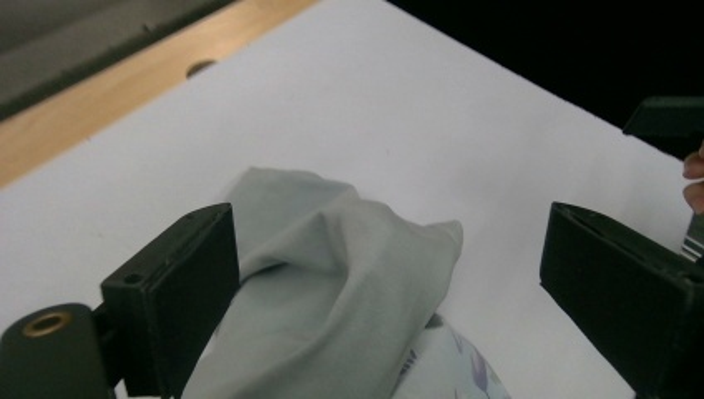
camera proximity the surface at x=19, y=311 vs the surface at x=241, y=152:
the surface at x=19, y=311
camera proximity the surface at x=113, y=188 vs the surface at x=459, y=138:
the surface at x=113, y=188
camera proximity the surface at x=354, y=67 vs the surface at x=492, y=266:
the surface at x=492, y=266
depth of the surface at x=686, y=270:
6 centimeters
